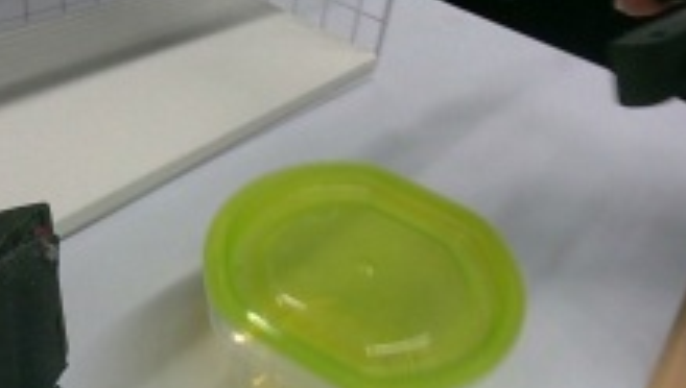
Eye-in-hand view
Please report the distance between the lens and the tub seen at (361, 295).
234 mm.
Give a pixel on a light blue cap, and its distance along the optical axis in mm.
This photo doesn't show any light blue cap.
